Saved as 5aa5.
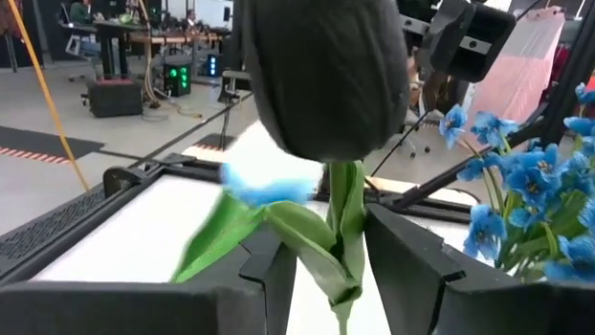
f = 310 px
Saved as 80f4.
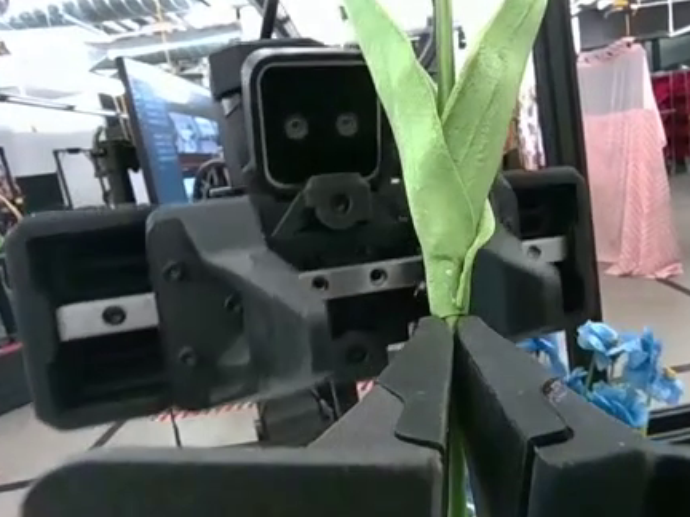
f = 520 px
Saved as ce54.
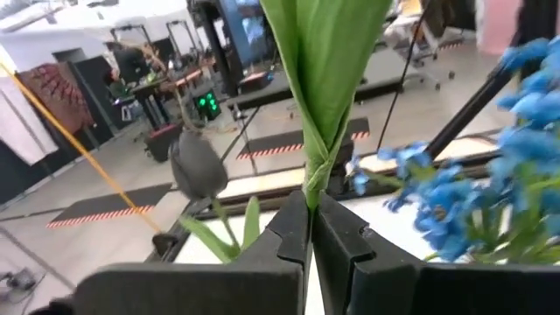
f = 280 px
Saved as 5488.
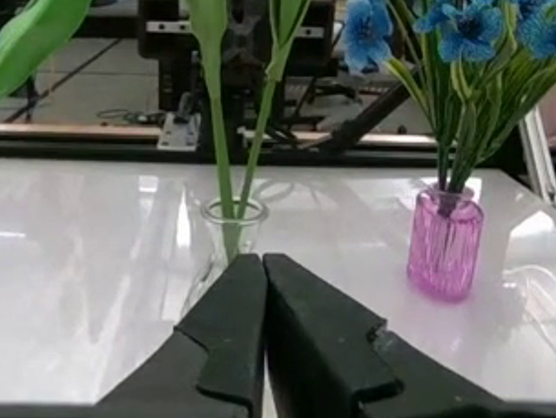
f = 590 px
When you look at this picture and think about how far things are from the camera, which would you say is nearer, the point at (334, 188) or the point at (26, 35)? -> Going with the point at (26, 35).
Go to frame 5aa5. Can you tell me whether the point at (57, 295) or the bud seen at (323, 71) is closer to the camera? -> The point at (57, 295), I think.
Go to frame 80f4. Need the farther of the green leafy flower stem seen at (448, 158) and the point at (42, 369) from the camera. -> The point at (42, 369) is further away.
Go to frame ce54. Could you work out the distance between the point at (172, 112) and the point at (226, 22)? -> About 3982 mm, straight-line.
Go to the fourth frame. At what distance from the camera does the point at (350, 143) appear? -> The depth is 787 mm.
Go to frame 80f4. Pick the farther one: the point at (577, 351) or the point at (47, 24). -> the point at (47, 24)
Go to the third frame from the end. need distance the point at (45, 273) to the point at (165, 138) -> I'd say 1164 mm.
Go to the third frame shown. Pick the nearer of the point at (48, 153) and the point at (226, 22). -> The point at (226, 22) is nearer the lens.
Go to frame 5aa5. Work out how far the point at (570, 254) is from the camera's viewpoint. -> That's 175 mm.
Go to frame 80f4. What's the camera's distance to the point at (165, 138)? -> Depth: 1234 mm.
